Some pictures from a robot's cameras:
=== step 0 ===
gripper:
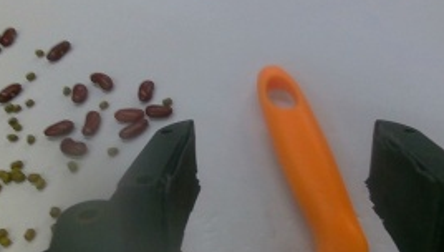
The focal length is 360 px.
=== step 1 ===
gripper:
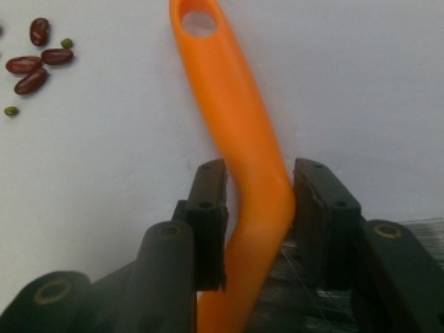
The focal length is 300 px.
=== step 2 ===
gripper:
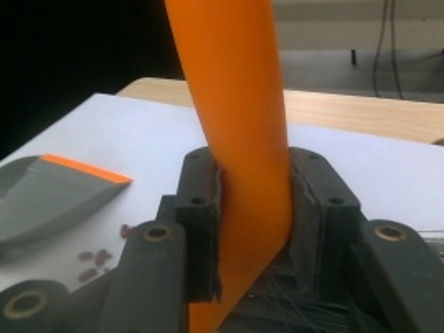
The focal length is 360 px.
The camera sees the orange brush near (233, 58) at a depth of 8.1 cm.
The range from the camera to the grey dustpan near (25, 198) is 43.1 cm.
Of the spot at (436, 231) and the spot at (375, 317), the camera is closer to the spot at (375, 317).
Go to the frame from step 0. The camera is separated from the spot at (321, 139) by 17.0 cm.
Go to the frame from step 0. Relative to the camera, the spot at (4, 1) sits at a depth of 29.3 cm.
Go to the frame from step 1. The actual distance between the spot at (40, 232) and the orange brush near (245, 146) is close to 8.9 cm.
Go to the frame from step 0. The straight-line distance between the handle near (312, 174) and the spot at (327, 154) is 1.4 cm.
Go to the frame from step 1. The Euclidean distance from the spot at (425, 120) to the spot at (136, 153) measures 11.9 cm.
